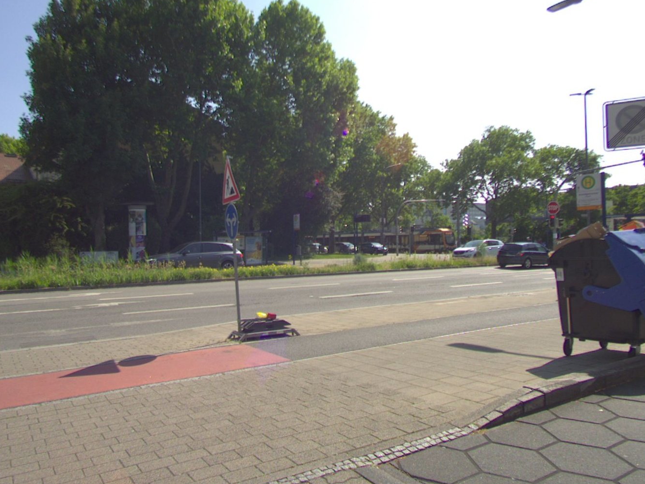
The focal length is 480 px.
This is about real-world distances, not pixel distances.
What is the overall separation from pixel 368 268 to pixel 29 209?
2595 cm

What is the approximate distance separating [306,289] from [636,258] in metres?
11.6

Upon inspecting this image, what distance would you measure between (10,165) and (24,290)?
54.2m

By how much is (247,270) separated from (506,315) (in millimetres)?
12953

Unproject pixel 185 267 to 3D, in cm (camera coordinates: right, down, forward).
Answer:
(-585, 104, 2019)

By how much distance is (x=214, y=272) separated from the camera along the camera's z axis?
19.9m

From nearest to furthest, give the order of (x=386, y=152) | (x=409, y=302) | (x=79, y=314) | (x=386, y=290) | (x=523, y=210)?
(x=79, y=314)
(x=409, y=302)
(x=386, y=290)
(x=386, y=152)
(x=523, y=210)

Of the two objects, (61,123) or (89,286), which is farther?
(61,123)

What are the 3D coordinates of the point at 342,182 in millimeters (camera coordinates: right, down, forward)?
(2365, -6991, 58512)

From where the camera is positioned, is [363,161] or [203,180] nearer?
[203,180]

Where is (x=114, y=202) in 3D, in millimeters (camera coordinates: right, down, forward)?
(-15148, -2819, 34047)

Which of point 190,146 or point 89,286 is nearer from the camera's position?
point 89,286

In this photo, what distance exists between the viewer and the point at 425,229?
67862mm

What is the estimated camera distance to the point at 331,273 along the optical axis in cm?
2279

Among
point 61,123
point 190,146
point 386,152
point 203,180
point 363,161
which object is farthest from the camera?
point 386,152

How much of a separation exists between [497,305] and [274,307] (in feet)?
17.3

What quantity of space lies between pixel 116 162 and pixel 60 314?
793 inches

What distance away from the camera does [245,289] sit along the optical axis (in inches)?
648

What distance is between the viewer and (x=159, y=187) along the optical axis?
36057mm

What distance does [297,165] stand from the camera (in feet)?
131

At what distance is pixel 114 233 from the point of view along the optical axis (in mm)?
34860

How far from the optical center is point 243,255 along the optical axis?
76.0 ft

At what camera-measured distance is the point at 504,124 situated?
80.1 m
